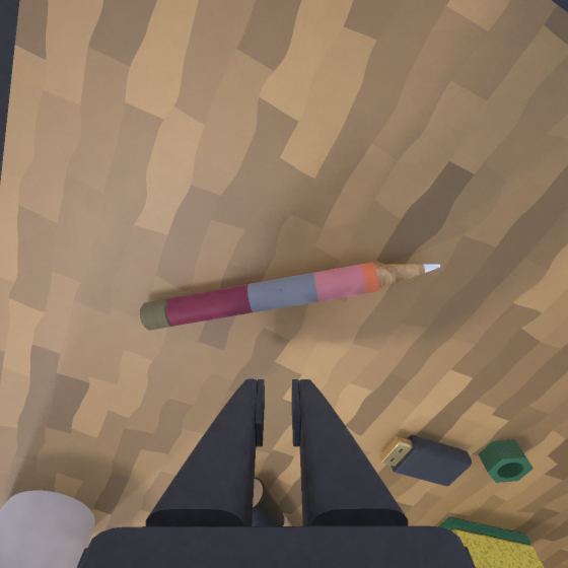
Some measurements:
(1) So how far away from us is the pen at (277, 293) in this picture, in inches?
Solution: 5.2
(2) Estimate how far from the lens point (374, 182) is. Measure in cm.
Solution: 12.2
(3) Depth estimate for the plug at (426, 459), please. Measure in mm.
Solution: 182
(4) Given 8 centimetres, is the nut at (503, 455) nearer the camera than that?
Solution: No.
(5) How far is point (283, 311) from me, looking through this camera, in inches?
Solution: 5.8
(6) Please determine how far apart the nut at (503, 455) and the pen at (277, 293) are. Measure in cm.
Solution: 14.4
